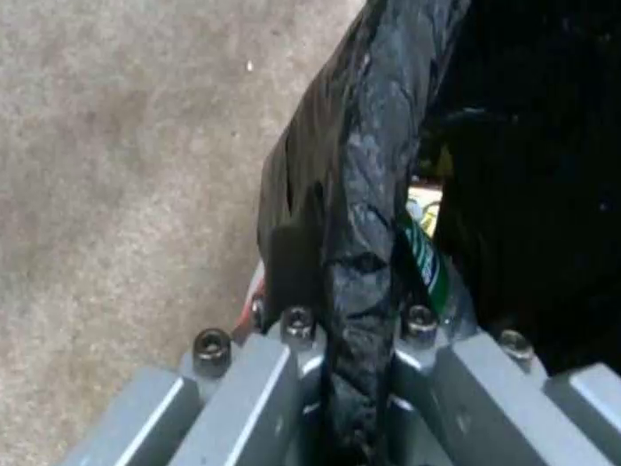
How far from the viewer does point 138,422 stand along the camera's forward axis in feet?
0.236

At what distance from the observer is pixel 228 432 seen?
0.224 ft

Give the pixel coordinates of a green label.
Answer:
[425,261]

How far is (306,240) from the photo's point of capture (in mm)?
113

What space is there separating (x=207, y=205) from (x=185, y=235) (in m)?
0.024

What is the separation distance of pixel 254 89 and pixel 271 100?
0.054ft

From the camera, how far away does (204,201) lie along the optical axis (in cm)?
32.6

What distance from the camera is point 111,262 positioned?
11.65 inches

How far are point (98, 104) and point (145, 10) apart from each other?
0.070 metres

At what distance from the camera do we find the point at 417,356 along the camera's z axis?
0.094 meters

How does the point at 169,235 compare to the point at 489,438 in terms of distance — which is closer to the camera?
the point at 489,438

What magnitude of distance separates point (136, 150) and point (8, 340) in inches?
4.93

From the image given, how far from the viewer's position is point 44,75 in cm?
29.7

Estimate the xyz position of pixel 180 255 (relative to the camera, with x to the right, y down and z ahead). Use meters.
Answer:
(-0.096, 0.012, 0.314)

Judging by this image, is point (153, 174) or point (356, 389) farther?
point (153, 174)

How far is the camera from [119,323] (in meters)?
0.292

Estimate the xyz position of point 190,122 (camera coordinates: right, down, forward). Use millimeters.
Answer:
(-94, -65, 332)
